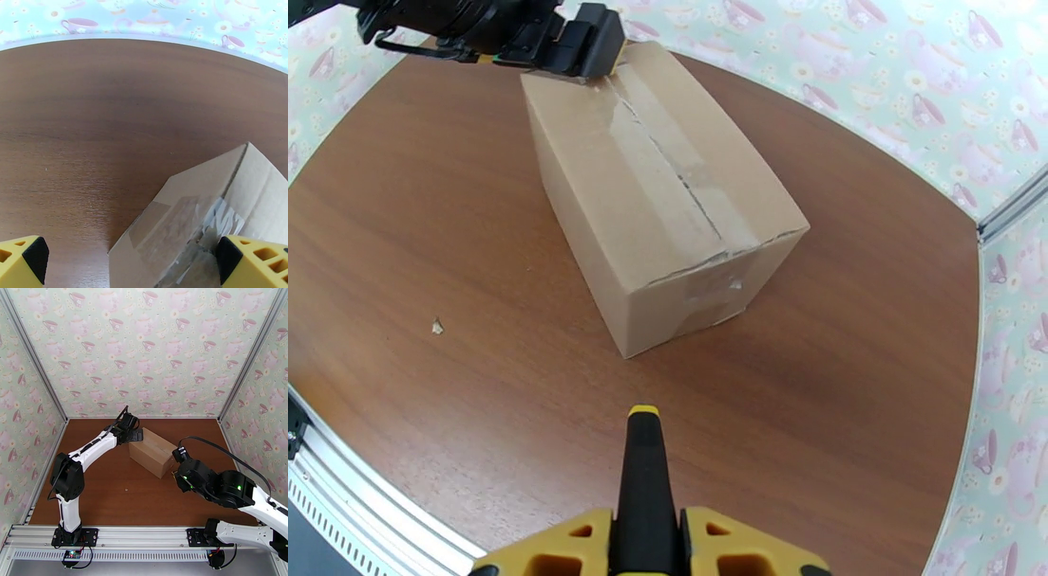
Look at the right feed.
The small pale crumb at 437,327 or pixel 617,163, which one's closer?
Pixel 617,163 is closer.

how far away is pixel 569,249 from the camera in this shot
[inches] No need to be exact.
16 in, roughly.

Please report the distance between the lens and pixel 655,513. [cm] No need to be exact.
About 8 cm.

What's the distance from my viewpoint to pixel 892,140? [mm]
525 mm, roughly.

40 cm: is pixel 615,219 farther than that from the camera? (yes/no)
no

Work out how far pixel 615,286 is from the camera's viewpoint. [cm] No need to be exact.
It's roughly 24 cm from the lens.

